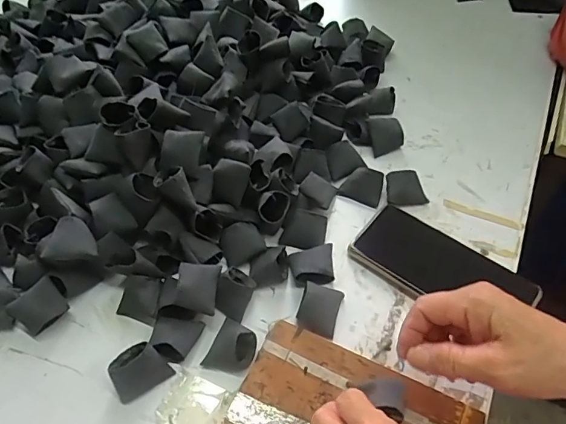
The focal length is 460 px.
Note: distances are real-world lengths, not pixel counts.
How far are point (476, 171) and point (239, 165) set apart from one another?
271 mm

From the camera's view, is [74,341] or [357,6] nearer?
[74,341]

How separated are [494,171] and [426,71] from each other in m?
0.199

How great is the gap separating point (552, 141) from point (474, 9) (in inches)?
11.72

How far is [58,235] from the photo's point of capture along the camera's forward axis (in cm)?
40.7

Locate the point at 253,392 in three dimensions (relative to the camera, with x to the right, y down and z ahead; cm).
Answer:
(-2.4, 14.2, 36.4)

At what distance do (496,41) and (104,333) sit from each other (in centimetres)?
65.4

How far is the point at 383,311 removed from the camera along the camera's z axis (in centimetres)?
41.8

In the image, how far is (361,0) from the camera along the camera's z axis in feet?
2.485

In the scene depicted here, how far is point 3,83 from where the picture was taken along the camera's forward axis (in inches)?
23.19

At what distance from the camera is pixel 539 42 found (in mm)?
663

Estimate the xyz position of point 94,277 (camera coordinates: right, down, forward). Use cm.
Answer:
(-17.9, 6.2, 43.8)

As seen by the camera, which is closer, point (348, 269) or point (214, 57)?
point (348, 269)

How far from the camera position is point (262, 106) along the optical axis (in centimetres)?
56.9

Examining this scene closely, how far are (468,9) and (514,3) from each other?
2.71 inches

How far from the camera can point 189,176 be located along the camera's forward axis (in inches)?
17.15

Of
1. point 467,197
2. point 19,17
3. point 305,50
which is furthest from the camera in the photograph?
point 19,17

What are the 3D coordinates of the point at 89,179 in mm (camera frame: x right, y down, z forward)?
(-184, -31, 441)

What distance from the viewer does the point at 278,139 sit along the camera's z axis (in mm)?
503

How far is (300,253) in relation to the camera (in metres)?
0.442

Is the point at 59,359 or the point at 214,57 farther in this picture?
the point at 214,57

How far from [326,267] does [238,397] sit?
0.448 feet

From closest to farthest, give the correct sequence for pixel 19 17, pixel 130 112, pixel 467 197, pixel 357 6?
pixel 130 112 < pixel 467 197 < pixel 19 17 < pixel 357 6
